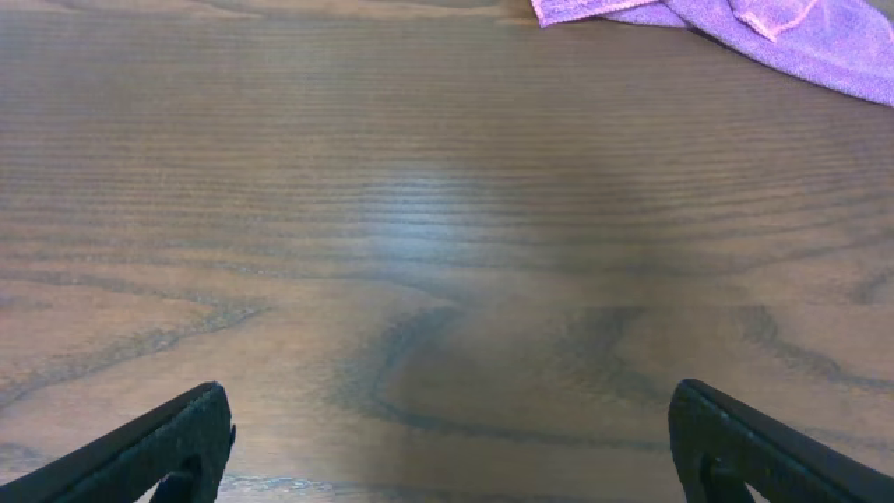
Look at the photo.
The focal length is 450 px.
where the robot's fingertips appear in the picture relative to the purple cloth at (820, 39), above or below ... below
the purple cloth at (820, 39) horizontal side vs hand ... right
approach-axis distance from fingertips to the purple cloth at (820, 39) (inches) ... 8.6
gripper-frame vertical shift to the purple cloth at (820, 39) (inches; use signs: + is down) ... -2.9
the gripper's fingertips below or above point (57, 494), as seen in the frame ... above
